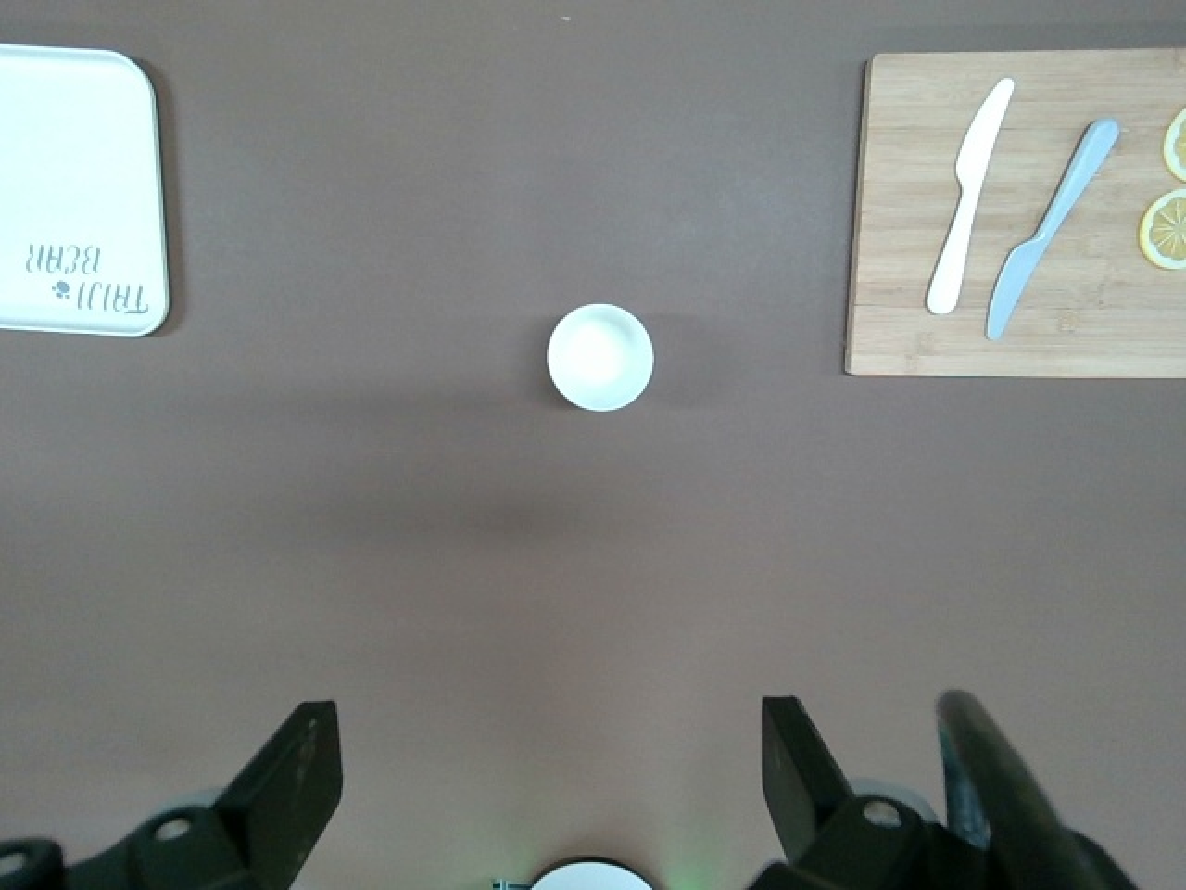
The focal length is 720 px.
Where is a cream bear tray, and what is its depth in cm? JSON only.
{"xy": [76, 184], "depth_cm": 58.2}
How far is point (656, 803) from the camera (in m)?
0.68
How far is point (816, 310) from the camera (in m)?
0.58
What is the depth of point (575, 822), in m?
0.69
